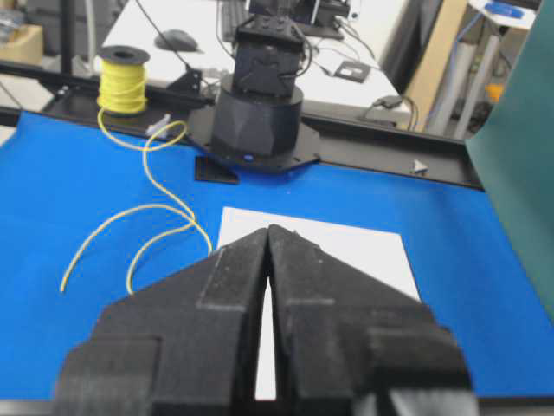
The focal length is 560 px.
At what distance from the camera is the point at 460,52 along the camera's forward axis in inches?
96.64

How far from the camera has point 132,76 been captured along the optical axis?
0.837m

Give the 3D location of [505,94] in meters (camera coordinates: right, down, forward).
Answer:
(0.324, -0.170, 0.782)

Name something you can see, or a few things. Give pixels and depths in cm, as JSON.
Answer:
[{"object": "yellow solder spool", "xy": [122, 78], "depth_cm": 83.3}]

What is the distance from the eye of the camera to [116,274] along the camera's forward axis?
559 millimetres

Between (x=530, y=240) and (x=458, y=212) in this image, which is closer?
(x=530, y=240)

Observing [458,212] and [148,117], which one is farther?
[148,117]

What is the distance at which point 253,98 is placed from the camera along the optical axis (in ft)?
2.367

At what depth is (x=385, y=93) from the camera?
1.201 meters

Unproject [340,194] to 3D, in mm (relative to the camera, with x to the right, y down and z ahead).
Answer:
(92, -29, 770)

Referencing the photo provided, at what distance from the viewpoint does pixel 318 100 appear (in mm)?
1101

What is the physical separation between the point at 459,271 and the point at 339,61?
2.661ft

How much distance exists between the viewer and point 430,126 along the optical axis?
2.620 metres

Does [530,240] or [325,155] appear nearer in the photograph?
[530,240]

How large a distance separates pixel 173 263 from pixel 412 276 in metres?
0.265

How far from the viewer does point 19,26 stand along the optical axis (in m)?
2.557

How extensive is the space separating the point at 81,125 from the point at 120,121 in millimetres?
58

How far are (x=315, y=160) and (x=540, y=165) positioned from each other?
300 millimetres
